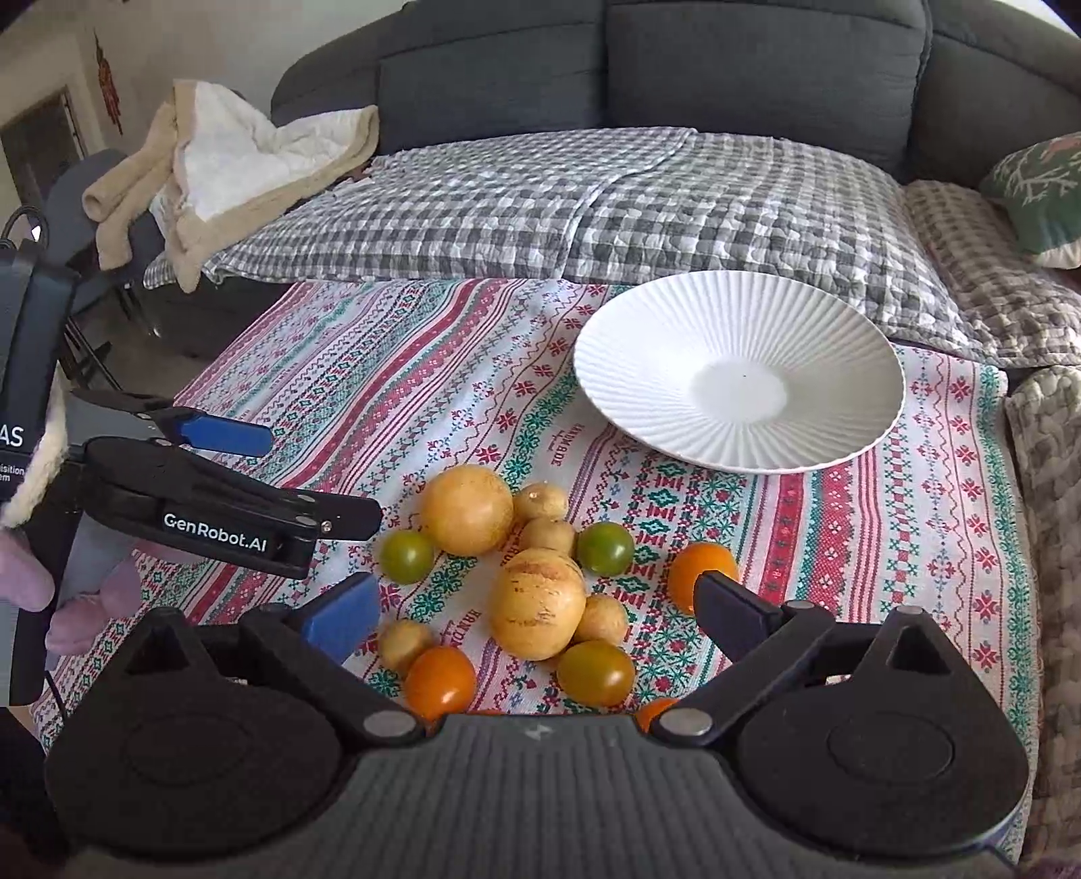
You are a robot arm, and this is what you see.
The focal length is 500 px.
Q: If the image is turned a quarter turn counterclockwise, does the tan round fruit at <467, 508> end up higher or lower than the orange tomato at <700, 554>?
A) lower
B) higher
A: A
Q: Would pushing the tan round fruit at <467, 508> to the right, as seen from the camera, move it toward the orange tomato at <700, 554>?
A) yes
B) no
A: A
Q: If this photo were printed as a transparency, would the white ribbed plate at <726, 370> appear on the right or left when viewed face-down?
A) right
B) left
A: B
